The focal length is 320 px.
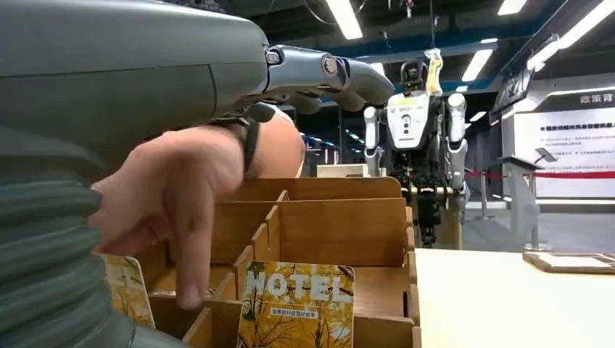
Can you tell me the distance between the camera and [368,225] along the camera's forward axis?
242 mm

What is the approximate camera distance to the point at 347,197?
261 millimetres

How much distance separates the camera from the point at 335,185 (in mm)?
262

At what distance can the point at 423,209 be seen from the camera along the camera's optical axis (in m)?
1.938

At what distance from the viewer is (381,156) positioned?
2.034 metres

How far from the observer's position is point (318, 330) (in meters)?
0.142

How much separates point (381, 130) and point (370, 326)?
196.8 cm

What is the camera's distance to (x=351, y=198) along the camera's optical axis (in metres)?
0.260

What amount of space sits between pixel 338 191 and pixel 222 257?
4.22 inches

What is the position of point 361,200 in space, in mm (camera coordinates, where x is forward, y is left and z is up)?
(241, -42, -19)

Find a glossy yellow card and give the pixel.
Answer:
(296, 305)

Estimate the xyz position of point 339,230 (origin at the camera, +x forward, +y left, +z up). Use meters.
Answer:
(0.246, -0.025, -0.043)

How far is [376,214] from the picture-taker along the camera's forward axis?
240 mm
